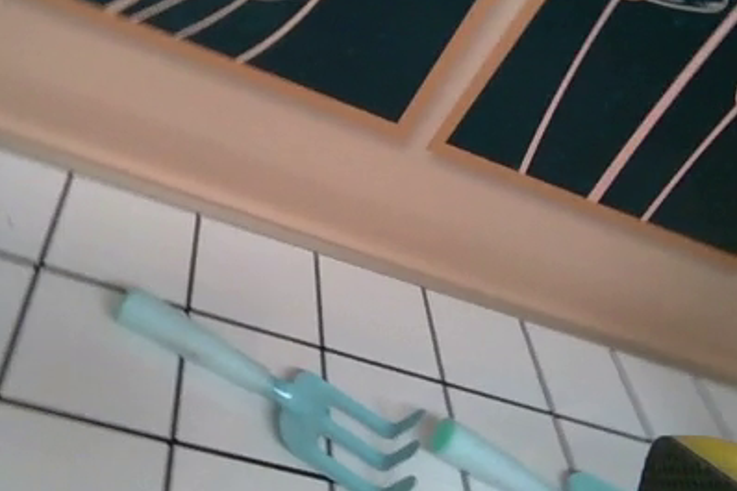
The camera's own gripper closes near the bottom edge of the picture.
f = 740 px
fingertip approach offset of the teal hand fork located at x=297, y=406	28.3 centimeters
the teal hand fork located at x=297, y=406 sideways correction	1.1 centimeters right
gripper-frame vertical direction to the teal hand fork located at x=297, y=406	down
